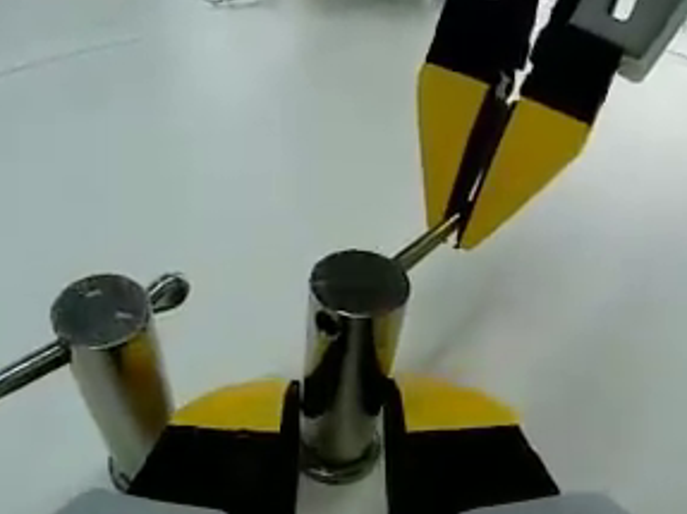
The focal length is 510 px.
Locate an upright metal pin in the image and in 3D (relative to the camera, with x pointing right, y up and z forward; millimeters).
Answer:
[350, 345], at (1, -17, 94)

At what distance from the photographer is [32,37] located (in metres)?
0.43

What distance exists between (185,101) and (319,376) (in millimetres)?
268

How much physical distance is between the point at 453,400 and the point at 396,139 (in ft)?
0.73

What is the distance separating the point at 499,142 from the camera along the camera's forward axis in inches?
4.93

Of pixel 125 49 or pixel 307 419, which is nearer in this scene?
pixel 307 419

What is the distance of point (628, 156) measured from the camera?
0.31m

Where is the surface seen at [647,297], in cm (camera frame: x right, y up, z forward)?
(13.4, -2.4, 19.6)

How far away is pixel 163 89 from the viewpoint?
0.33 m

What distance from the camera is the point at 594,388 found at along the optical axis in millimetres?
158

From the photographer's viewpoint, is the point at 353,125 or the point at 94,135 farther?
the point at 353,125

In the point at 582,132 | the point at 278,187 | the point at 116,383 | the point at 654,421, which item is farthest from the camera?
the point at 278,187

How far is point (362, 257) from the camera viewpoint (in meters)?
0.10

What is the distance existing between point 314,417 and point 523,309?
107 mm

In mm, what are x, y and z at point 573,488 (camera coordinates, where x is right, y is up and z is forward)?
(66, -72, 128)

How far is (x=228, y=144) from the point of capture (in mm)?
274

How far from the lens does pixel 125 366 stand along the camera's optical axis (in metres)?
0.08

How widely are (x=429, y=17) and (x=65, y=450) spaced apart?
64.8 cm
